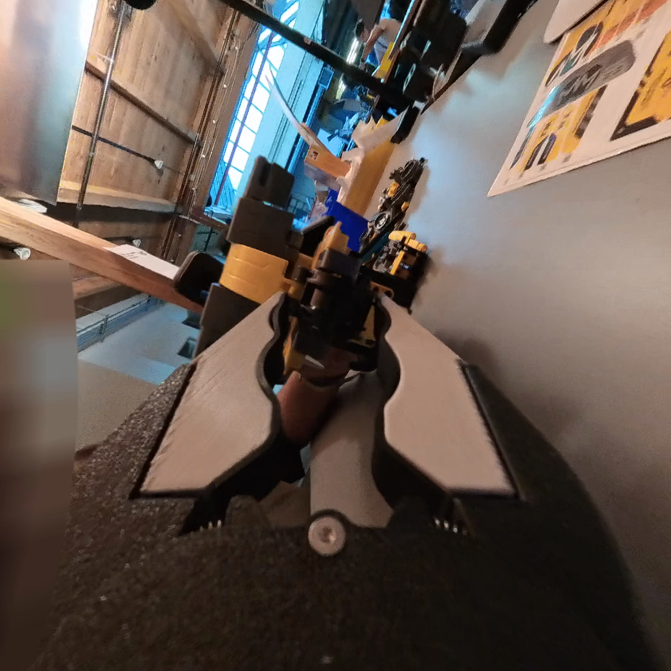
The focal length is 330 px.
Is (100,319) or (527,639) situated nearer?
(527,639)

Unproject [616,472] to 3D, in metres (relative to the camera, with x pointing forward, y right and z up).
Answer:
(0.111, 0.094, -0.046)

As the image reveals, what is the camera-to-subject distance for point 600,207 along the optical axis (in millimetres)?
156

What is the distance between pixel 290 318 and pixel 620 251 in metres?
0.143

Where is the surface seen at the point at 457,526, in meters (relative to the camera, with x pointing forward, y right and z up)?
(0.064, 0.024, -0.037)

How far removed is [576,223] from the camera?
0.166 m

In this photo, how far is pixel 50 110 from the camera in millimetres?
2092

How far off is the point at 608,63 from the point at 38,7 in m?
3.022

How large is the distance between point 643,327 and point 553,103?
19.6cm

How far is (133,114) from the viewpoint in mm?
4121

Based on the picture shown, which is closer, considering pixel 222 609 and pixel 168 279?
pixel 222 609

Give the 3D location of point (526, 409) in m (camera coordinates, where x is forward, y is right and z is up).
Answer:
(0.154, 0.089, -0.034)

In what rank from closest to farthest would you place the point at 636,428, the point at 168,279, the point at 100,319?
1. the point at 636,428
2. the point at 168,279
3. the point at 100,319

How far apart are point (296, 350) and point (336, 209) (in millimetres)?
608

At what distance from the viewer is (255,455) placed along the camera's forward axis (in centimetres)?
6.9

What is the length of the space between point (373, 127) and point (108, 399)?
4358 mm

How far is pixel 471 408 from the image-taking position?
80mm

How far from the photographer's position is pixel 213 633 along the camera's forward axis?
0.043 metres

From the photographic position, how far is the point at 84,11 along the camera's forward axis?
1994mm

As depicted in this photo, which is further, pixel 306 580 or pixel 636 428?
pixel 636 428

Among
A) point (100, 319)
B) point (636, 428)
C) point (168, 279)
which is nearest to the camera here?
point (636, 428)

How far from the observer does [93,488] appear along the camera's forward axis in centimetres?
6.3

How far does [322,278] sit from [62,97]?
310.1 cm
